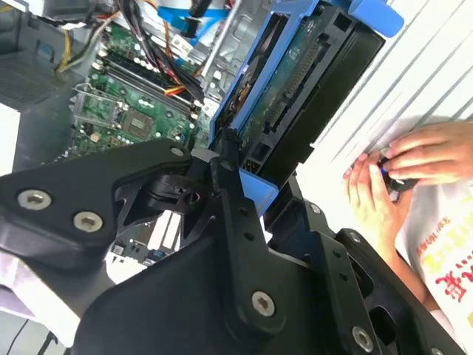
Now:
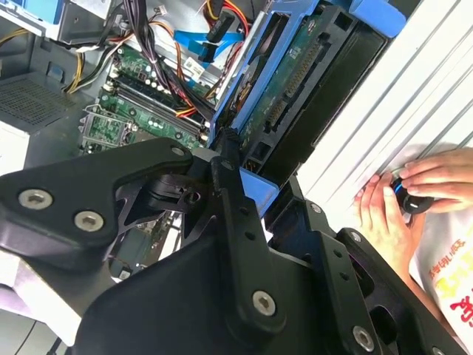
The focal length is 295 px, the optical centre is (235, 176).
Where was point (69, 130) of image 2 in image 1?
[60, 109]
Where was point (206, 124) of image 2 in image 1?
[195, 103]
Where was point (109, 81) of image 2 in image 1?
[98, 60]
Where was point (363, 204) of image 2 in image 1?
[352, 182]
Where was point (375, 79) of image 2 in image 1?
hidden
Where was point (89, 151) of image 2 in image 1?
[81, 130]
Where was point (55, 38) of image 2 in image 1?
[40, 14]
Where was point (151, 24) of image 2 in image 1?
[137, 1]
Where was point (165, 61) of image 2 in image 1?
[153, 38]
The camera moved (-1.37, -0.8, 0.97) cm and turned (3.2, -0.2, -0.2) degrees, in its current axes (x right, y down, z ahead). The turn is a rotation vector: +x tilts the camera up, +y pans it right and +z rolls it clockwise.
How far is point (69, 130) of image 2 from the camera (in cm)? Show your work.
Match in image 1: (60, 109)
Lens distortion: small
Corrected for the turn = (60, 109) rotated by (-3.2, 0.2, 0.2) degrees = (64, 126)
Shift in x = 64 − 69 = -5 px, too small to triangulate
Depth by eye ≈ 40.0 cm
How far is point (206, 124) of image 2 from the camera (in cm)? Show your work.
Match in image 1: (195, 103)
Lens distortion: small
Corrected for the turn = (195, 103) rotated by (-3.2, 0.2, 0.2) degrees = (197, 120)
Shift in x = 197 − 206 = -9 px, too small to triangulate
Depth by eye ≈ 41.5 cm
